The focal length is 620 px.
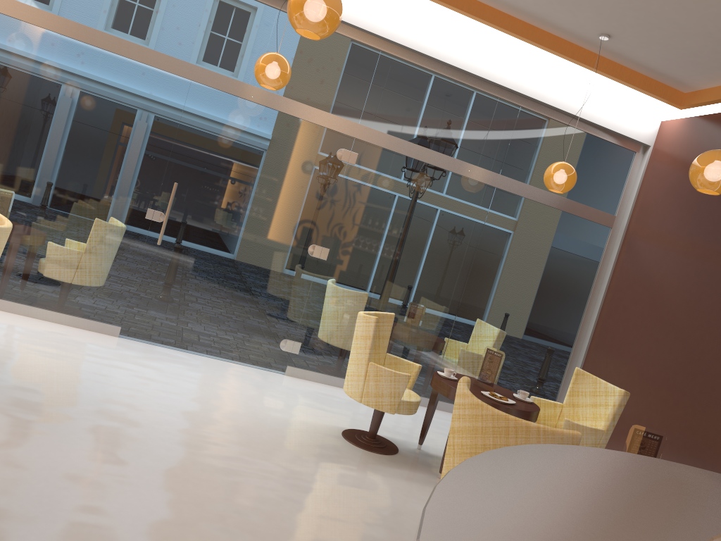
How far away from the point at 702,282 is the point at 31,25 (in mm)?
6479

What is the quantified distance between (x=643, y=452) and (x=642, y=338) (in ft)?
11.1

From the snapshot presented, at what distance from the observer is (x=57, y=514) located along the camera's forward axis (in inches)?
108

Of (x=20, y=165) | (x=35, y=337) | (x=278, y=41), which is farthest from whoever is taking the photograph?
(x=278, y=41)

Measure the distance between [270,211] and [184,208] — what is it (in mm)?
803

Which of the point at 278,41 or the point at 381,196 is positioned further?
the point at 381,196

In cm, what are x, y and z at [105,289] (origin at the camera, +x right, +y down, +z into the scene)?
(-237, 17, 581)

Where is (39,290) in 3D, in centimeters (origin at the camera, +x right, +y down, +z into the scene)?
(-292, 18, 567)

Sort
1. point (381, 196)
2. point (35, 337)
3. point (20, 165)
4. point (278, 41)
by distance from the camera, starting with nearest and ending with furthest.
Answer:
point (35, 337)
point (20, 165)
point (278, 41)
point (381, 196)

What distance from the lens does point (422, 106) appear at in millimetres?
6390

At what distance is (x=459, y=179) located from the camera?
6.59m

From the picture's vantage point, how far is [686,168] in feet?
21.3

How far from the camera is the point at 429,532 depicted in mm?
1029

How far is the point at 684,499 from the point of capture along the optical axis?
174cm

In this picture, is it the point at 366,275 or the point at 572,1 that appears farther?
the point at 366,275

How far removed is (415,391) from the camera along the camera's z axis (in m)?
6.76

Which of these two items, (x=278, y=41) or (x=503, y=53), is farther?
(x=503, y=53)

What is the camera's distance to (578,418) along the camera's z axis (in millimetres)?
5373

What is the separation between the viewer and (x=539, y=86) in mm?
6606

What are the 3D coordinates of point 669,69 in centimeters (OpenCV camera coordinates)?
(301, -196, 610)

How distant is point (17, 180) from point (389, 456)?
3.99 meters

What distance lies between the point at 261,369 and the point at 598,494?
503 cm

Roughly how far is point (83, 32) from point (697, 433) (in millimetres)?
6441
